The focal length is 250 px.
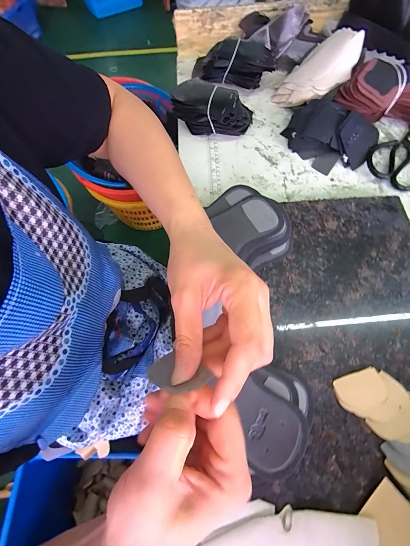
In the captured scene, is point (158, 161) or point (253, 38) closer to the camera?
point (158, 161)

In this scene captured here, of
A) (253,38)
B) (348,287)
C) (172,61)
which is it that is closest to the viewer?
(348,287)

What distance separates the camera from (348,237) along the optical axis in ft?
1.274

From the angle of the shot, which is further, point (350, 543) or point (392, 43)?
point (392, 43)

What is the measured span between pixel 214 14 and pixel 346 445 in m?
0.790

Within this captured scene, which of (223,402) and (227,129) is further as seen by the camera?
(227,129)

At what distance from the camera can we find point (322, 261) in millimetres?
373

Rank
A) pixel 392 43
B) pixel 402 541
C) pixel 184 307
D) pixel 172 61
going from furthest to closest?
pixel 172 61 → pixel 392 43 → pixel 402 541 → pixel 184 307

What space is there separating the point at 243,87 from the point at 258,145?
0.154 meters

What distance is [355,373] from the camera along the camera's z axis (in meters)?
0.309

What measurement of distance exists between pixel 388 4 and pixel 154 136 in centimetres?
52.6

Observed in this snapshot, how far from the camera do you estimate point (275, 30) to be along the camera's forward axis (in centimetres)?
52.8

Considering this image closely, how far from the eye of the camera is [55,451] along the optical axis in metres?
0.540

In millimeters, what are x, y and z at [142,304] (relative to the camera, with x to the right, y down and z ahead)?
(-110, 56, 446)

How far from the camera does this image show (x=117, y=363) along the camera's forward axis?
1.298ft

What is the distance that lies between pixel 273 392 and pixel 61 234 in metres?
0.265

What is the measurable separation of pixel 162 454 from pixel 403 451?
11.35 inches

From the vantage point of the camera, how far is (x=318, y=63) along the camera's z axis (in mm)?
498

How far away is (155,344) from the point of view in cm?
45.2

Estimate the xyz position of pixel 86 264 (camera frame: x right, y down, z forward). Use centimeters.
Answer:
(-12.2, -0.9, 26.1)

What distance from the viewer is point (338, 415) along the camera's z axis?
0.295m

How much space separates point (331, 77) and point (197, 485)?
0.624 meters

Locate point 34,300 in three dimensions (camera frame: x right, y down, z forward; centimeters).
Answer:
(-13.4, 2.2, 19.9)
